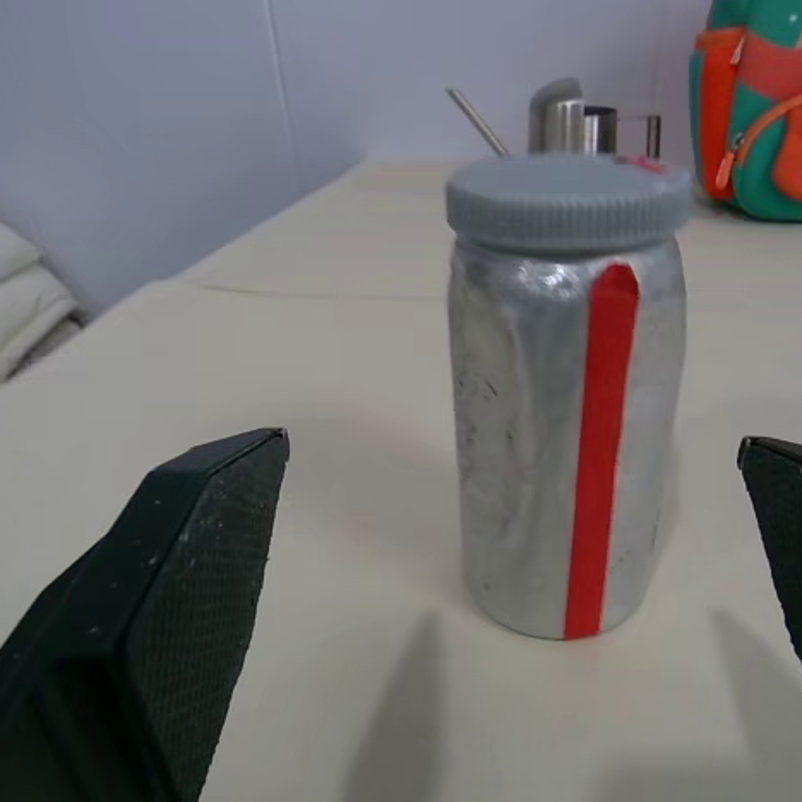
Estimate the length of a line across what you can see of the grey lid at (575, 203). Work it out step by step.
True span ≈ 4.4 cm
Endpoints: (448, 203), (689, 203)
Span in pixels = 689 - 448 = 241 px
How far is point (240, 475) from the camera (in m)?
0.084
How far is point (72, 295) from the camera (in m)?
0.869
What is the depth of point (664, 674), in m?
0.151
